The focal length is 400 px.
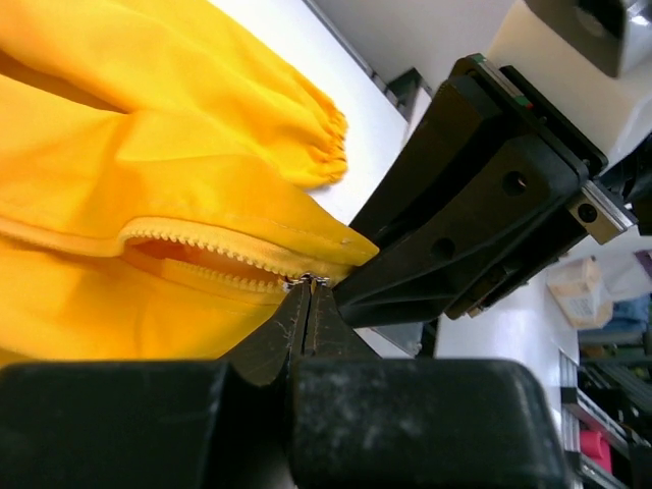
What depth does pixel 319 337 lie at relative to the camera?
0.095 meters

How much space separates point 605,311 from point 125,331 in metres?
0.863

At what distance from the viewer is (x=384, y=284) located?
0.509ft

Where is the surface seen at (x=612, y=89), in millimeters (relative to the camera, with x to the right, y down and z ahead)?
(84, -46, 117)

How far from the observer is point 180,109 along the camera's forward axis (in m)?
0.296

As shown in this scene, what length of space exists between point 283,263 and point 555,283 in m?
0.772

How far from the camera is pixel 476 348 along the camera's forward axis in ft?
1.792

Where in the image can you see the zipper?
(205, 248)

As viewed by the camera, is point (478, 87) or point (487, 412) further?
point (478, 87)

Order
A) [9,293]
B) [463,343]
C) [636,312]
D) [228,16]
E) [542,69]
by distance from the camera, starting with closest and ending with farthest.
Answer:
[542,69]
[9,293]
[228,16]
[463,343]
[636,312]

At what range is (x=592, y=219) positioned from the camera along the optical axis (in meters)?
0.126

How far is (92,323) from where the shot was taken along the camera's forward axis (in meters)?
0.213

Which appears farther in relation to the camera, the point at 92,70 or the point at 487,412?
the point at 92,70

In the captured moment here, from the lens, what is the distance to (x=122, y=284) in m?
0.223

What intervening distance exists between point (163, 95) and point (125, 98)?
33 mm

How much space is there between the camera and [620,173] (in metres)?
0.168

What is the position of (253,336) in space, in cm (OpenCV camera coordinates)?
(-1.8, 2.2, 9.6)

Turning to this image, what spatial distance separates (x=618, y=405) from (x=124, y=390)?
1720 millimetres
